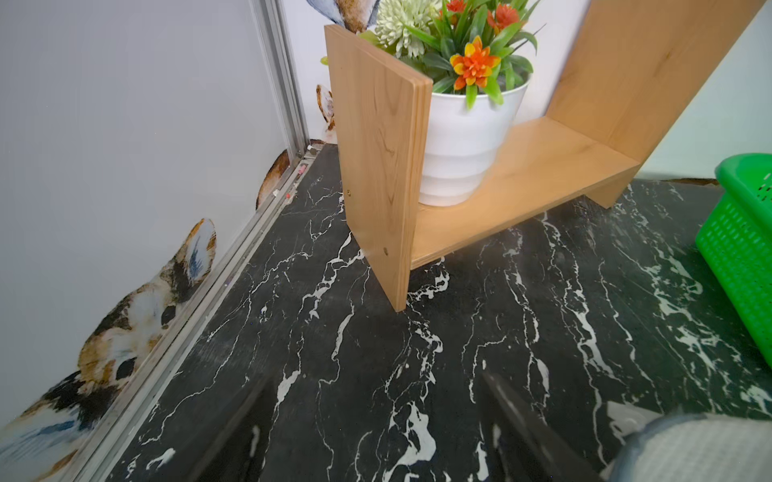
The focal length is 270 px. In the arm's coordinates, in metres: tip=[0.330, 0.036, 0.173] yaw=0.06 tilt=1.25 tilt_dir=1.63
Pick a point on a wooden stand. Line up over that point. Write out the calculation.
Wooden stand: at (649, 49)
Where the gripper would land: (378, 462)
Gap right in the image ~ 0.310 m
Gap up in the image ~ 0.323 m
Image right, in the arm's axes = (cos(yaw), sin(yaw)) = (cos(0.06), sin(0.06)) = (0.998, 0.060)
Image up, in the arm's axes = (-sin(yaw), cos(yaw)) = (-0.060, 0.998)
Move = gap right * image right + gap up * image up = 0.310 * (0.998, 0.060) + 0.323 * (-0.060, 0.998) = (0.290, 0.341) m
Goal = tip + move = (0.330, 0.036) + (0.290, 0.341) = (0.620, 0.377) m
Distance to move = sqrt(0.290**2 + 0.341**2) = 0.448 m
Already lined up (within 0.02 m)? 0.448 >= 0.02, so no
